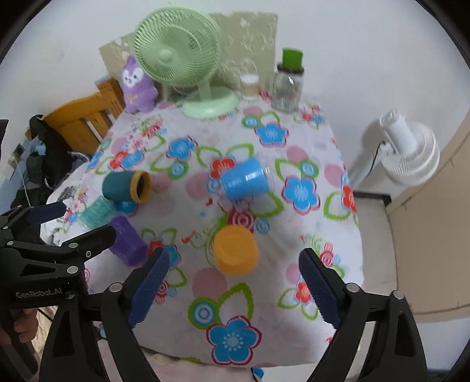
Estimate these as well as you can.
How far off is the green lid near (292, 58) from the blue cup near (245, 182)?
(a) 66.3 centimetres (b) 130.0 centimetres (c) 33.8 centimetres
(c) 33.8 centimetres

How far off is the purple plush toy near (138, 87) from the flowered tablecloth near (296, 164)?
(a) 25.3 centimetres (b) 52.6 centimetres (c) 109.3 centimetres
(b) 52.6 centimetres

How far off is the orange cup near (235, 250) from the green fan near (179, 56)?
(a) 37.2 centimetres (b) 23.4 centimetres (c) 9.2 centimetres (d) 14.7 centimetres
(a) 37.2 centimetres

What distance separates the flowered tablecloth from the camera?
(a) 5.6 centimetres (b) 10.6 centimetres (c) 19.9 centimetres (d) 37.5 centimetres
(d) 37.5 centimetres

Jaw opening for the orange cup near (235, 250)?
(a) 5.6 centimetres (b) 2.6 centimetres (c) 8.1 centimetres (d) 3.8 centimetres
(a) 5.6 centimetres

